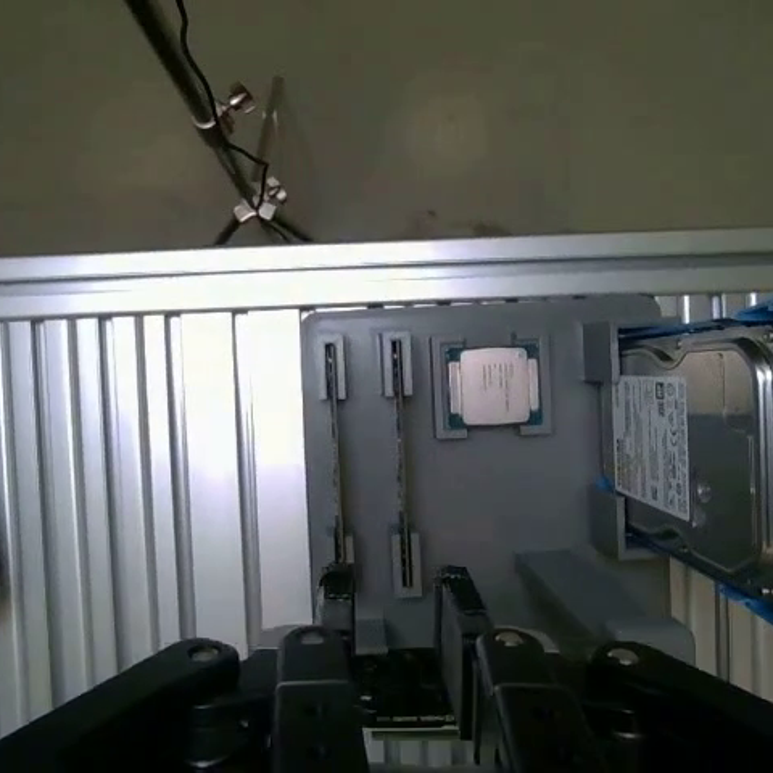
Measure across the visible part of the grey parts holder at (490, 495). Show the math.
True size ~ 16.7 cm
Edge pixels: (308, 483), (599, 467)
Apparent size = sqrt((599 - 308)**2 + (483 - 467)**2) = 291 px
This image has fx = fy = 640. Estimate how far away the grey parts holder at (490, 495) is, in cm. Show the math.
Depth = focal length * true size / apparent size = 640 * 16.7 / 291 = 36.7 cm
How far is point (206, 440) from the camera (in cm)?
37.1
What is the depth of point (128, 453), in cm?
37.1
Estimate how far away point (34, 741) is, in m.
0.077
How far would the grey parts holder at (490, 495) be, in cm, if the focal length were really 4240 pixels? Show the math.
Depth = focal length * true size / apparent size = 4240 * 16.7 / 291 = 243.3 cm
